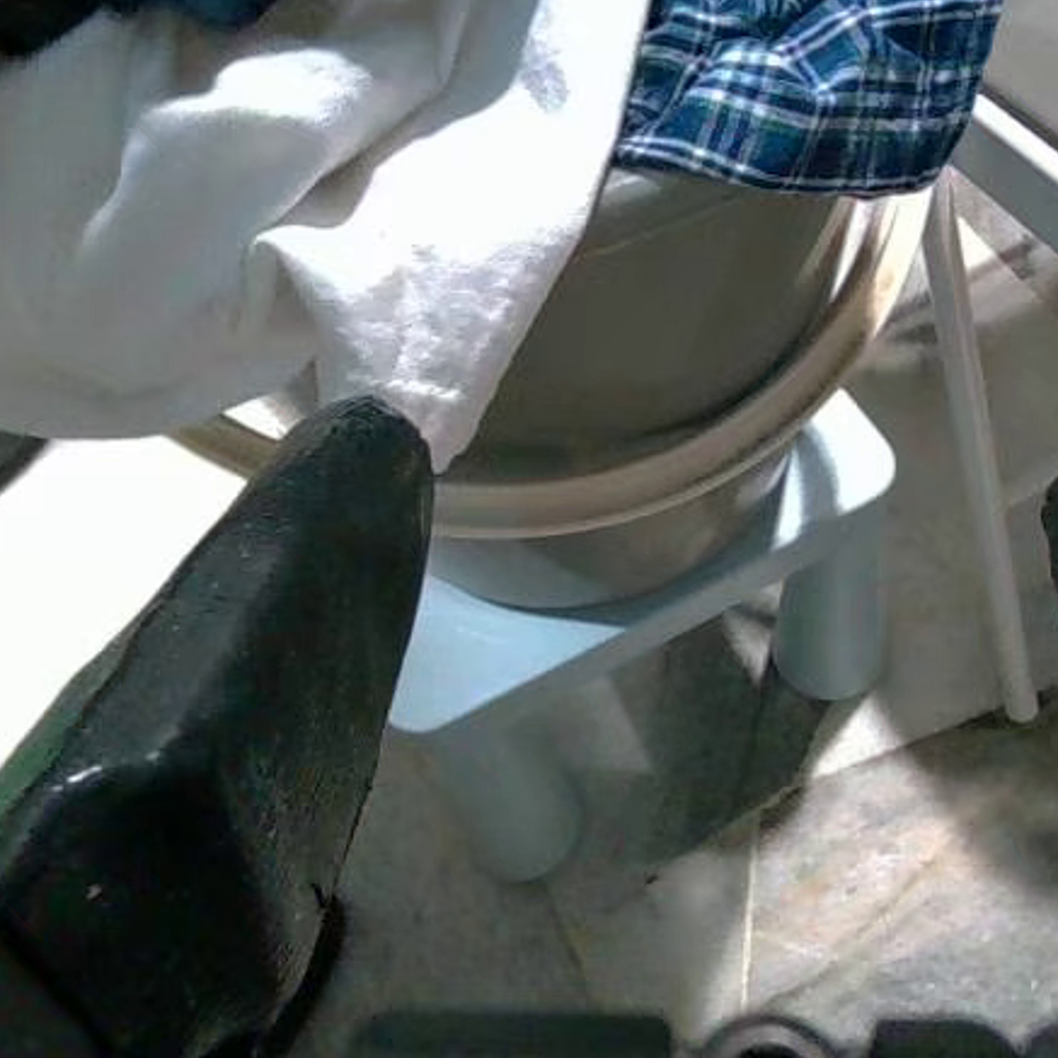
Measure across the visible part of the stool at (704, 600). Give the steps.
Actual size: about 27.1 cm
Endpoints: (428, 757), (885, 498)
Size in pixels = sqrt((885 - 428)^2 + (757 - 498)^2) = 525 px
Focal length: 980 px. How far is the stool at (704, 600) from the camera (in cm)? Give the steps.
Distance from the camera = focal length * actual size / size in pixels = 980 * 27.1 / 525 = 50.6 cm
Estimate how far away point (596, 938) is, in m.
0.687
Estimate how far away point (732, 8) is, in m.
0.232
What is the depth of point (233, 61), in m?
0.182
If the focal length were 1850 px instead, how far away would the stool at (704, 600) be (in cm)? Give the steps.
Distance from the camera = focal length * actual size / size in pixels = 1850 * 27.1 / 525 = 95.5 cm
